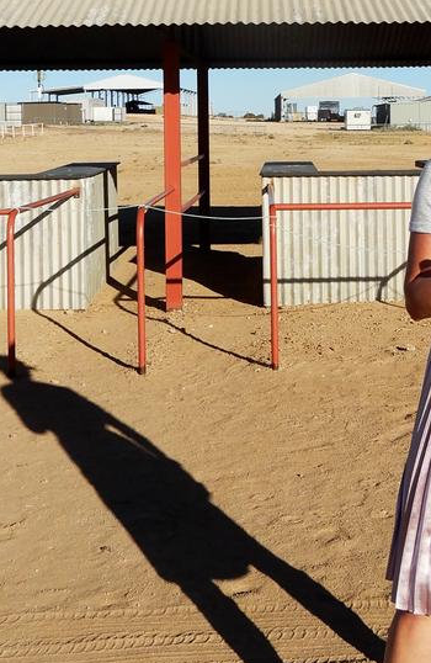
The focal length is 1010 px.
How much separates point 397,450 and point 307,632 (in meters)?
2.02

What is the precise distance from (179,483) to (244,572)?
1.09 metres

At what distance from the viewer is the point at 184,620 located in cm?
371

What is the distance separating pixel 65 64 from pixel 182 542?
10566mm

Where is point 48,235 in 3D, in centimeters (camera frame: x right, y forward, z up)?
(-154, 941, 88)

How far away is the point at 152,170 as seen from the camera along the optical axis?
86.3 feet

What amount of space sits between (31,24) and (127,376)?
353cm

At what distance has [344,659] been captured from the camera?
3.37 metres

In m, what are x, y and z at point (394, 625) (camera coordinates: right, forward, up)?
(0.45, 2.52, -0.73)

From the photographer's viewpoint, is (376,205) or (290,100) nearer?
(376,205)

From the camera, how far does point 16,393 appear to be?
6818mm

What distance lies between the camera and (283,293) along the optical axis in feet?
30.7

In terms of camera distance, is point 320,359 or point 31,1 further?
point 31,1

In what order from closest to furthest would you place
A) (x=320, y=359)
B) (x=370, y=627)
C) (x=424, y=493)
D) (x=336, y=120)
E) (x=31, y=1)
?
1. (x=424, y=493)
2. (x=370, y=627)
3. (x=320, y=359)
4. (x=31, y=1)
5. (x=336, y=120)

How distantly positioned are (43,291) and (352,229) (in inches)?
115

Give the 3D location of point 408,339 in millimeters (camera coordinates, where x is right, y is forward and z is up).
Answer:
(1524, 7902, -64)

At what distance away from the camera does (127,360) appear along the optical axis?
7.54 metres

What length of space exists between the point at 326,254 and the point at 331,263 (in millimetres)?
93

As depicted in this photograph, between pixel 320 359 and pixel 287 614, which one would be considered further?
pixel 320 359

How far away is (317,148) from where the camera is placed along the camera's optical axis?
3534cm

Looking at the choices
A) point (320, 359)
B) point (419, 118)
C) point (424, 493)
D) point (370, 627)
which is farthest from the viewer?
point (419, 118)

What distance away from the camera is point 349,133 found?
48.8m

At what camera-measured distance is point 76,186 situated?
9.60m
